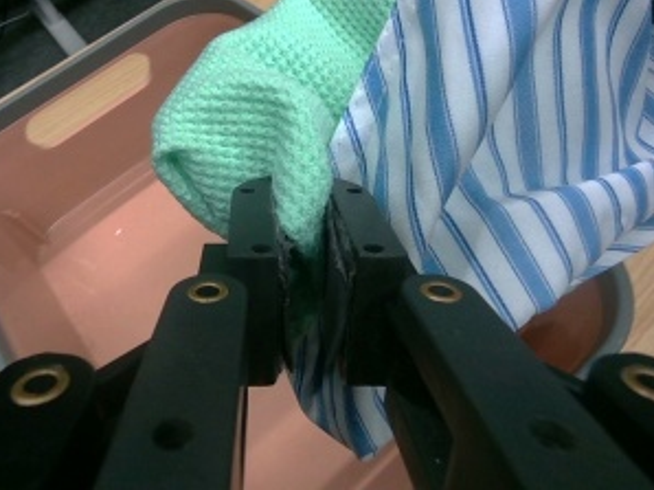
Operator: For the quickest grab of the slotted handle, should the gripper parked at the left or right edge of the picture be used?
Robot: left
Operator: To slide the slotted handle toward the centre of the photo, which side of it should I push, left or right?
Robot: left
